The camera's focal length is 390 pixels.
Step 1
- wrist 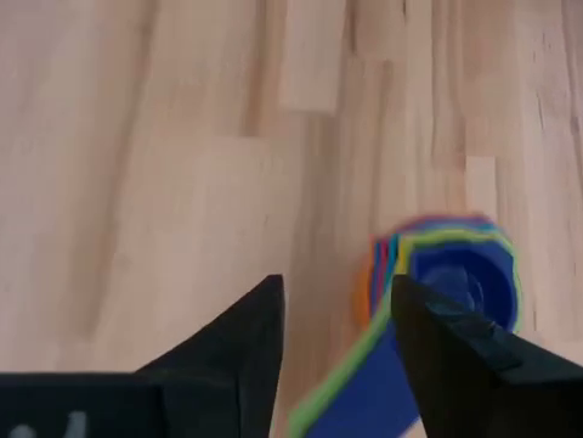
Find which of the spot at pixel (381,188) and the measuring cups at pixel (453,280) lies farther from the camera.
the spot at pixel (381,188)
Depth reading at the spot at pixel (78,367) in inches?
8.9 inches
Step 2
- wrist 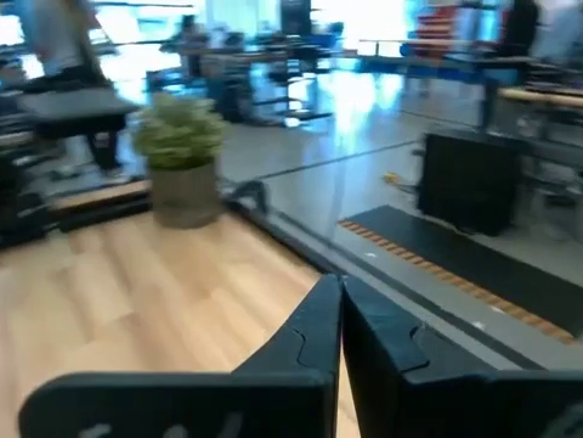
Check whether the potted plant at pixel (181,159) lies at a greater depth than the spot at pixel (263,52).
no
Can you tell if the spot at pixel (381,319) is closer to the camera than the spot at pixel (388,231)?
yes
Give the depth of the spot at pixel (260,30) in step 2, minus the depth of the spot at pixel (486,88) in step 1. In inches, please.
182.6 inches
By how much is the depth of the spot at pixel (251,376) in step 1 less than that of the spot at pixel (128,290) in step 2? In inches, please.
19.9 inches
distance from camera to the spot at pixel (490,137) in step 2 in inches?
96.1 inches
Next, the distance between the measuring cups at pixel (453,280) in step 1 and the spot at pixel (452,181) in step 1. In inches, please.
4.0 inches
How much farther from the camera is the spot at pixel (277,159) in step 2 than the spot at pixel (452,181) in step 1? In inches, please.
150.9 inches
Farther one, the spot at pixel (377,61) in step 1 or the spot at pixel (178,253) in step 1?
the spot at pixel (377,61) in step 1
